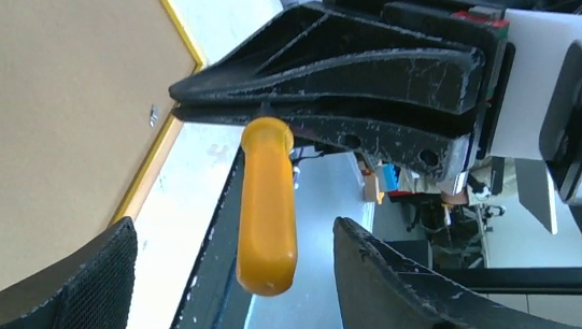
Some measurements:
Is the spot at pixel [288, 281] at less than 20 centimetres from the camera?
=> Yep
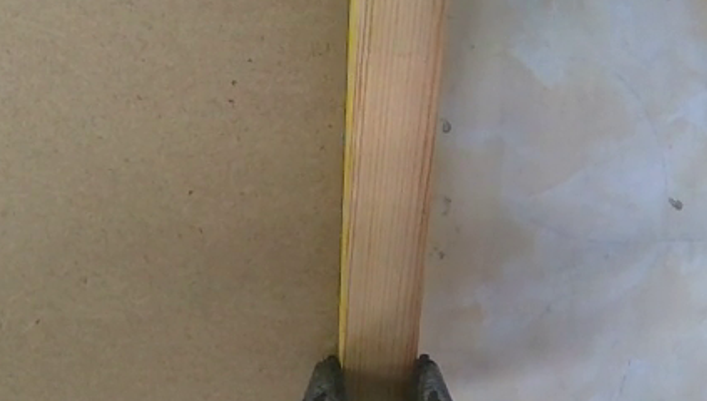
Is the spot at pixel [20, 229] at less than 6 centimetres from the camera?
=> Nope
